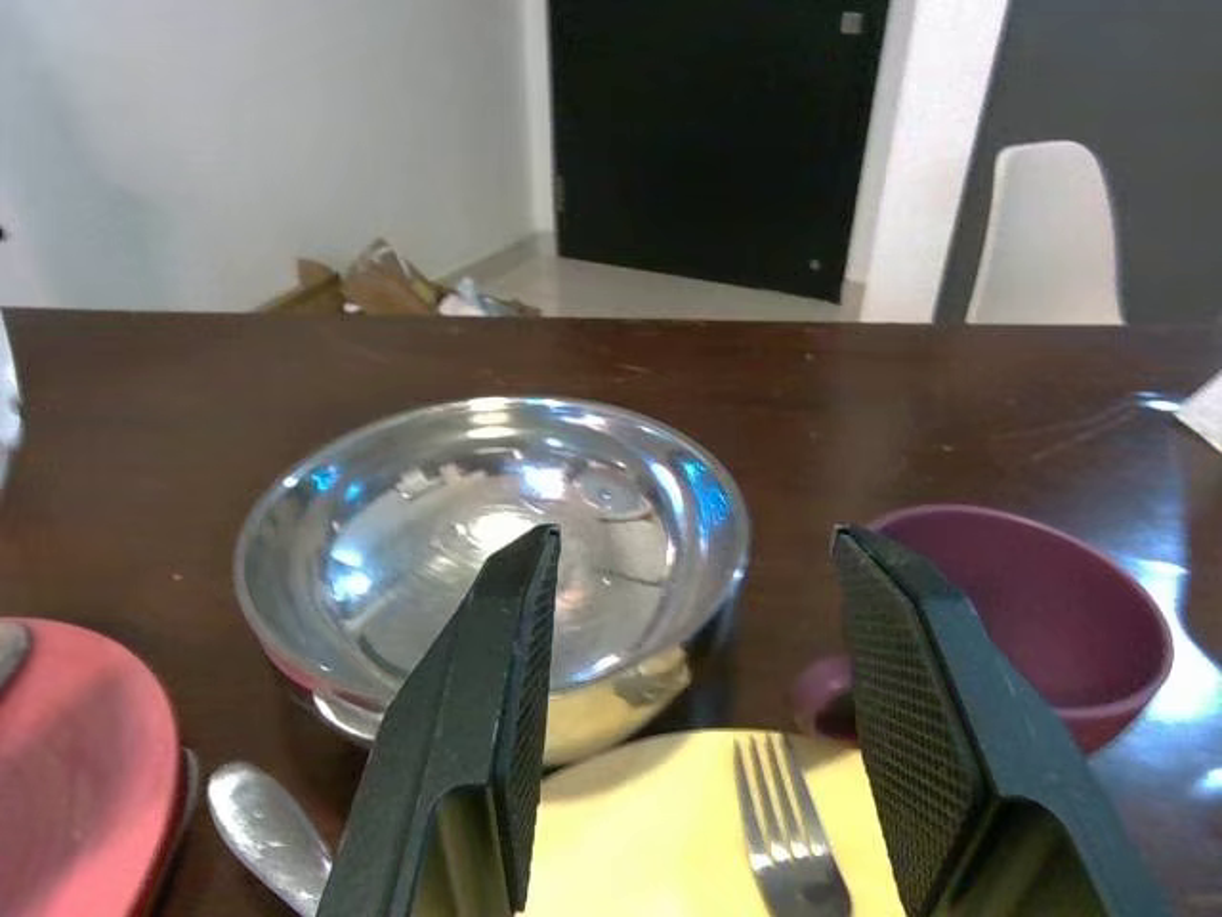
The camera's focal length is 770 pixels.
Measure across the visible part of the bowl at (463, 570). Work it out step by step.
Actual size: about 16.4 cm
Edges: (238, 545), (731, 601)
Apparent size = sqrt((731 - 238)^2 + (601 - 545)^2) = 496 px
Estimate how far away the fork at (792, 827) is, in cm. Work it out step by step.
Actual size: about 2.4 cm
Edges: (746, 845), (818, 818)
Apparent size = sqrt((818 - 746)^2 + (845 - 818)^2) = 77 px
Distance = focal length * actual size / apparent size = 770 * 2.4 / 77 = 24.0 cm
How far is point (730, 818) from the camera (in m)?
0.24
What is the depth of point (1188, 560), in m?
0.36
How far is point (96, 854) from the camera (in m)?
0.22
